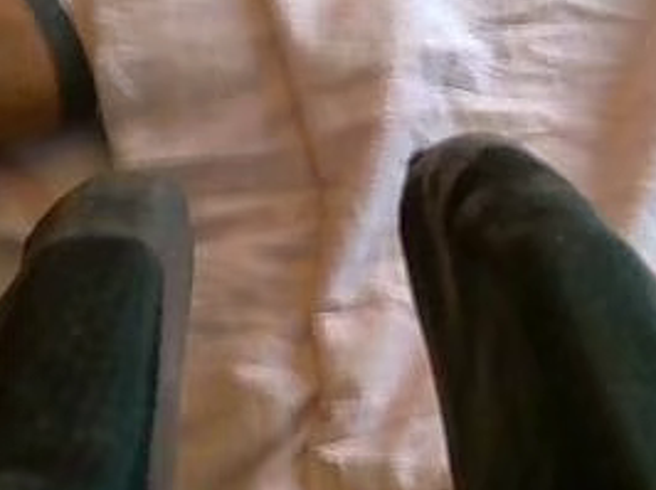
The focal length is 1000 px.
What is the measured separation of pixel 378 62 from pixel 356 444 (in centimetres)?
10.1

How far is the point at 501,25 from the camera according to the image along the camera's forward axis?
0.289 metres

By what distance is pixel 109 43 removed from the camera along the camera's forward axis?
27.3cm

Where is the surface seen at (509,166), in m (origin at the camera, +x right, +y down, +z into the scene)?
(0.016, -0.007, 0.090)

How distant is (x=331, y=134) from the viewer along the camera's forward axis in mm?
264

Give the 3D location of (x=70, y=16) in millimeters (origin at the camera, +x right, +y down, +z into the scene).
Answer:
(-72, -63, 274)

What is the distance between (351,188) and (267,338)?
0.045 m

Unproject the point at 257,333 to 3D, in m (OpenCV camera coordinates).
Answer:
(-0.019, 0.024, 0.262)

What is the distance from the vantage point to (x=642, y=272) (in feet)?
0.244

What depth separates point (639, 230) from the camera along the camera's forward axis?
0.867ft

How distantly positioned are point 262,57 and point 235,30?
0.036 feet

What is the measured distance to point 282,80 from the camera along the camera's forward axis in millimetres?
269

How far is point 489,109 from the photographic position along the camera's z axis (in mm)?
278

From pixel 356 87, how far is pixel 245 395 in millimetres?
87

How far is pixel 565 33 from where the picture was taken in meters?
0.293

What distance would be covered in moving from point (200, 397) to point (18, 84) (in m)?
0.100

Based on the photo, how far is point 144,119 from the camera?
27.3 centimetres
